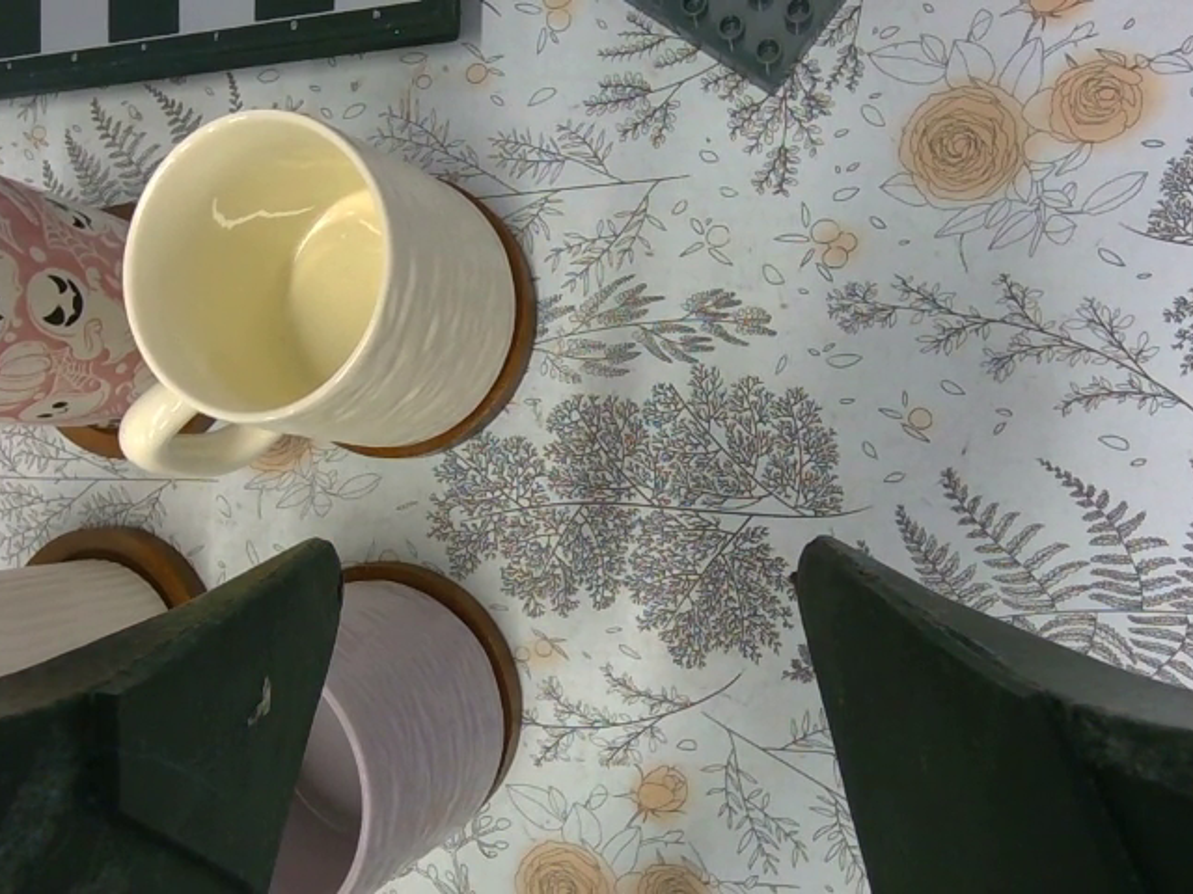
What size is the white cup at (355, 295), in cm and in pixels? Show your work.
Real size: about 12.1 cm
Opposite edges: (124, 291), (514, 299)
Size in the image = sqrt((514 - 124)^2 + (299 - 291)^2) = 390 px
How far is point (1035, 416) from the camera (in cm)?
26.1
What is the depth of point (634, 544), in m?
0.296
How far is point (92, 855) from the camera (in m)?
0.074
